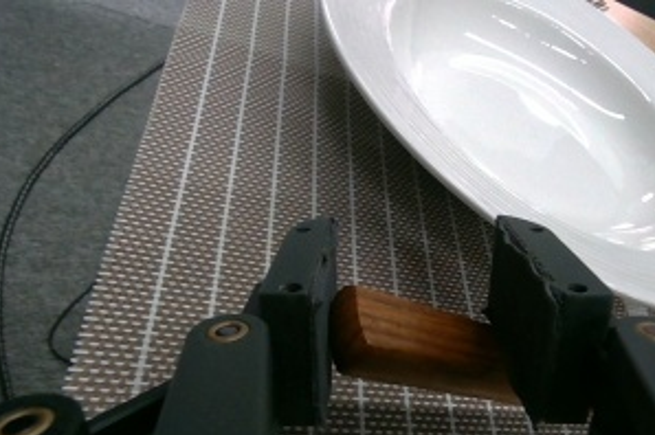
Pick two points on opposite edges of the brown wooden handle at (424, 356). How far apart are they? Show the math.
Physical size ≈ 1.6 cm
Opposite edges: (419, 384), (434, 309)
Size in the image = √((434 − 419)² + (384 − 309)²) = 76 px
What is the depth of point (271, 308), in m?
0.076
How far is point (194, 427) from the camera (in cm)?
5.5
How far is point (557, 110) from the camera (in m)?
0.237
